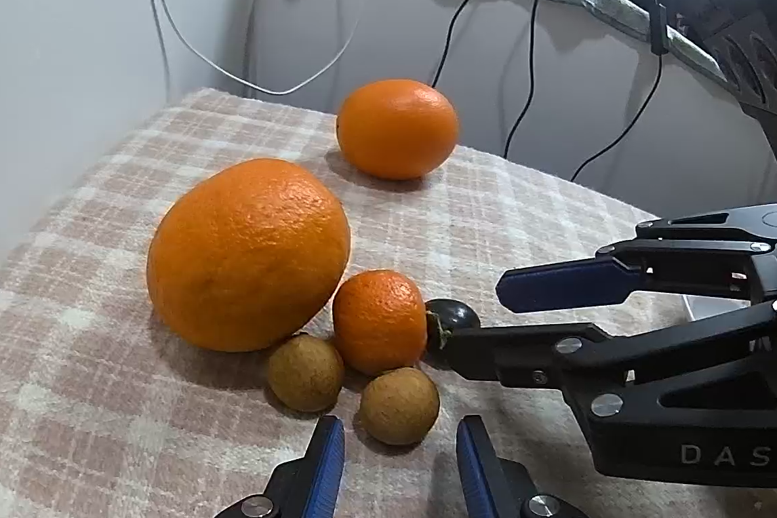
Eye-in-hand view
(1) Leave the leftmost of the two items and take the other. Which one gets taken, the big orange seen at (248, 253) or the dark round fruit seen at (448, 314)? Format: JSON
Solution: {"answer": "the dark round fruit"}
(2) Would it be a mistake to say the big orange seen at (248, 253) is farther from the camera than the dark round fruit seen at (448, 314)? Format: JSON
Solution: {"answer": "yes"}
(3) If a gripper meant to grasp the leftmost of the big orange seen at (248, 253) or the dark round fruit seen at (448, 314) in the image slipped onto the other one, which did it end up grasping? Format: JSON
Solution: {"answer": "the dark round fruit"}
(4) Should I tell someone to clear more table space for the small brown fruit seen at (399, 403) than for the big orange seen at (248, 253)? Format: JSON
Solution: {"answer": "no"}
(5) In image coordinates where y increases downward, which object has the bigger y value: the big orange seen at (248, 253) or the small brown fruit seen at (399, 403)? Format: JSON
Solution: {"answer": "the small brown fruit"}
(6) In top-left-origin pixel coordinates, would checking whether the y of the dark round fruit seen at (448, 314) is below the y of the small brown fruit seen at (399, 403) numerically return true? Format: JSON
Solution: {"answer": "yes"}
